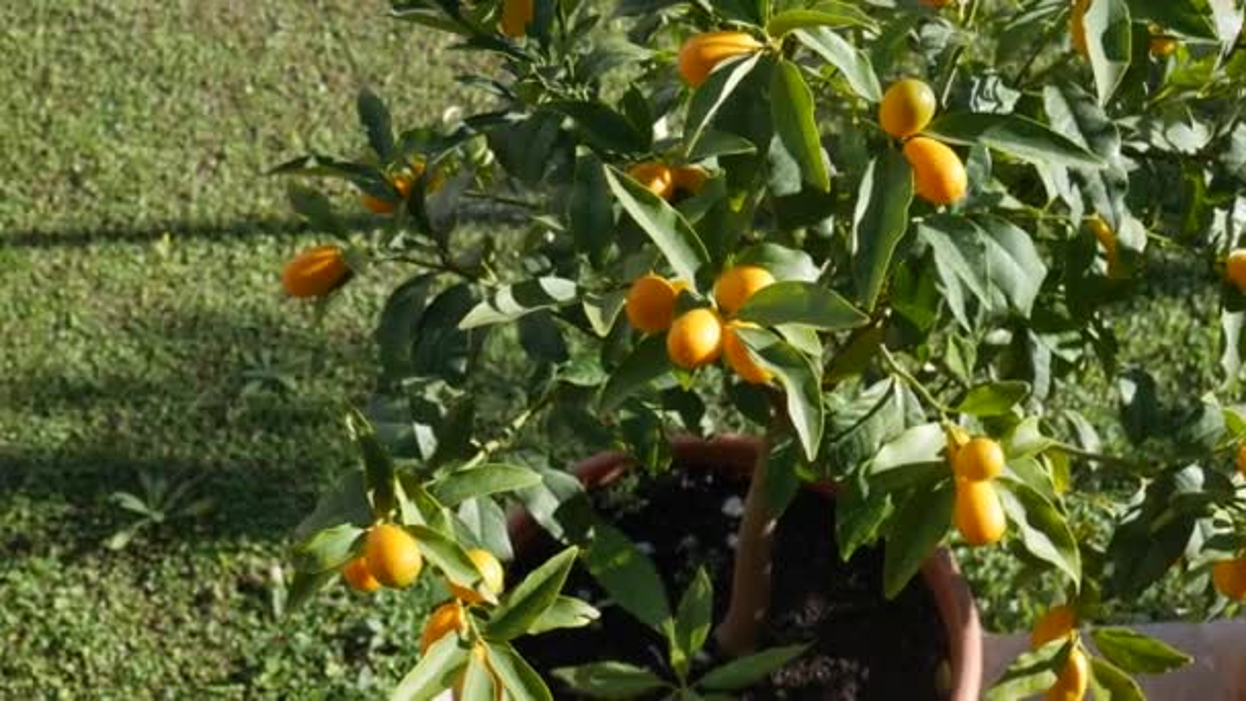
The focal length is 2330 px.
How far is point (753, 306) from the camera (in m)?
1.127
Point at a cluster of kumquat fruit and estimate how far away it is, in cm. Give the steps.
Position in the image: (701, 322)
Edge pixels: (626, 302), (771, 374)
Span in pixels = sqrt((771 - 626)**2 + (374 - 302)**2) = 162 px
True span ~ 7.9 cm
Distance = focal length * true span / span in pixels = 2330 * 7.9 / 162 = 113.6 cm
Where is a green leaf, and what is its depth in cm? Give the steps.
Position in the image: (1013, 138)
Edge pixels: (933, 121), (1101, 158)
Span in pixels = sqrt((1101 - 933)**2 + (158 - 121)**2) = 172 px
True span ~ 8.5 cm
Distance = focal length * true span / span in pixels = 2330 * 8.5 / 172 = 115.1 cm
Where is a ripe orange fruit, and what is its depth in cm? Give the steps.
Position in the image: (712, 52)
Edge pixels: (679, 68), (751, 35)
Span in pixels = sqrt((751 - 679)**2 + (68 - 35)**2) = 79 px
True span ~ 3.8 cm
Distance = focal length * true span / span in pixels = 2330 * 3.8 / 79 = 112.1 cm
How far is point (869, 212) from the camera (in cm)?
113.9
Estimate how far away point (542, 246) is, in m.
1.476
